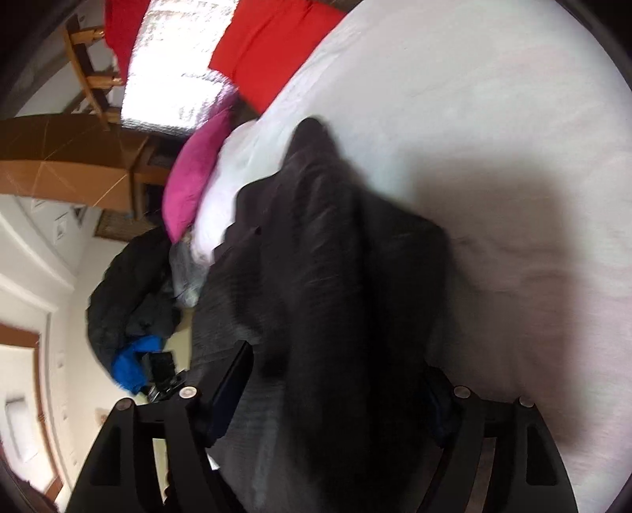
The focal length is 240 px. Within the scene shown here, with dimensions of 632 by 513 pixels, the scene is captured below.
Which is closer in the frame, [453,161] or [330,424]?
[330,424]

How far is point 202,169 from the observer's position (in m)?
0.543

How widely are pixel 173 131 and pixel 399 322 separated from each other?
3.854ft

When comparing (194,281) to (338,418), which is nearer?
(338,418)

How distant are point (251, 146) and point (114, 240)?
4.738m

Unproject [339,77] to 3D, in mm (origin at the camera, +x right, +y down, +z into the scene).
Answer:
(22, -221, 201)

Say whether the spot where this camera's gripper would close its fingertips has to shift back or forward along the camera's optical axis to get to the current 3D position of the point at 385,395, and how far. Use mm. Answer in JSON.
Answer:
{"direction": "back", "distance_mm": 41}

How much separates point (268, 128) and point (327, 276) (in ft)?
1.437

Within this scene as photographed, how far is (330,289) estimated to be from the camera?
10.2 cm

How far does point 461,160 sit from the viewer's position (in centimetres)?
9.9

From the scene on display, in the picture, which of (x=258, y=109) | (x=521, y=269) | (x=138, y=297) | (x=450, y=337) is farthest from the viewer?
(x=138, y=297)

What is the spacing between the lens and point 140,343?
0.781 m

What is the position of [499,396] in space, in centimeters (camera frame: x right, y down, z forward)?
(7.3, 4.8, 7.0)

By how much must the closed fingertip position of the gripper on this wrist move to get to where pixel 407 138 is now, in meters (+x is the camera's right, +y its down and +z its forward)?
(0.054, -0.125, 0.000)

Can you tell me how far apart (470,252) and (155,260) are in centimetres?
100.3

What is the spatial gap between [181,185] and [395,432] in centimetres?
72.1

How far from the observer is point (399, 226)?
0.108m

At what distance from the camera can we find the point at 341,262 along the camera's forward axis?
106 mm

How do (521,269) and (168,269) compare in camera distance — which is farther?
(168,269)

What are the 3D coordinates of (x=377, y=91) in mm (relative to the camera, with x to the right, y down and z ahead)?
(47, -151, 151)

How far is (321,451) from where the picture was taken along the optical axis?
0.244 feet

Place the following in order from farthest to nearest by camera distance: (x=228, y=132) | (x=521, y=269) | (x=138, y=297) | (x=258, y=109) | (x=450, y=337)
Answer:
(x=138, y=297), (x=228, y=132), (x=258, y=109), (x=450, y=337), (x=521, y=269)

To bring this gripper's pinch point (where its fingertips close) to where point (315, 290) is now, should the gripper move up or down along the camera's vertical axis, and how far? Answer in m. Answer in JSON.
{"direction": "up", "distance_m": 0.031}

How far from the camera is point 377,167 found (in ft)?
0.490

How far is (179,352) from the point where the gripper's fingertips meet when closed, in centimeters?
94.0

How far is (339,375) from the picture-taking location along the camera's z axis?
86mm

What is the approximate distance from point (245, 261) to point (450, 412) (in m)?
0.144
